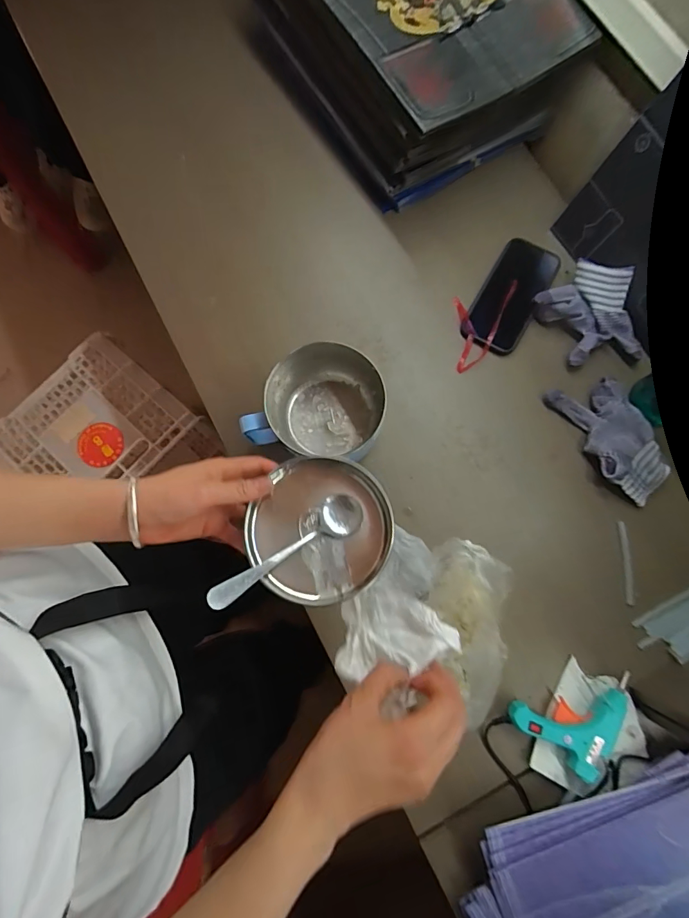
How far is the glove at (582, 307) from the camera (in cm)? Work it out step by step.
Opposite edges: (579, 259), (579, 367)
Actual size across the line of sight ~ 14.3 cm
Size in pixels = 367 - 259 = 108 px
Focal length ~ 420 px
Distance = focal length * actual size / size in pixels = 420 * 14.3 / 108 = 55.6 cm
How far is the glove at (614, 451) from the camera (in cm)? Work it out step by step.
Opposite edges: (550, 391), (642, 507)
Actual size across the line of sight ~ 18.8 cm
Size in pixels = sqrt((642 - 550)**2 + (507 - 391)**2) = 148 px
Distance = focal length * actual size / size in pixels = 420 * 18.8 / 148 = 53.4 cm
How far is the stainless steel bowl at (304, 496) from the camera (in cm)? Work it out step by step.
Opposite edges: (316, 457), (316, 607)
Actual size across the line of sight ~ 14.1 cm
Size in pixels = 607 - 457 = 150 px
Distance = focal length * actual size / size in pixels = 420 * 14.1 / 150 = 39.5 cm
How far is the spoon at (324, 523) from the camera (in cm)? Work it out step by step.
Opposite edges: (215, 611), (358, 500)
Actual size across the line of sight ~ 16.0 cm
Size in pixels = sqrt((358 - 215)**2 + (611 - 500)**2) = 181 px
Distance = focal length * actual size / size in pixels = 420 * 16.0 / 181 = 37.1 cm
